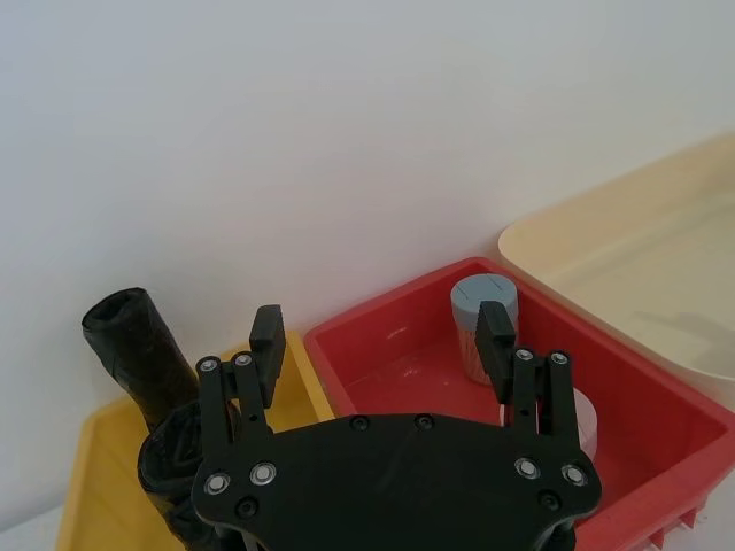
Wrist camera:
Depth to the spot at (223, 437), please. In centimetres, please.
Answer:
12.9
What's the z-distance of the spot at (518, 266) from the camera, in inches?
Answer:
14.4
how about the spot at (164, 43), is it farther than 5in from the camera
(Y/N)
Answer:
Y
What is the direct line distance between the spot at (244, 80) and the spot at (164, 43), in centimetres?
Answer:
5.0
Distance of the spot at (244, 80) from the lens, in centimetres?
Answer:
29.7
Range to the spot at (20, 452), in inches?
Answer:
13.9
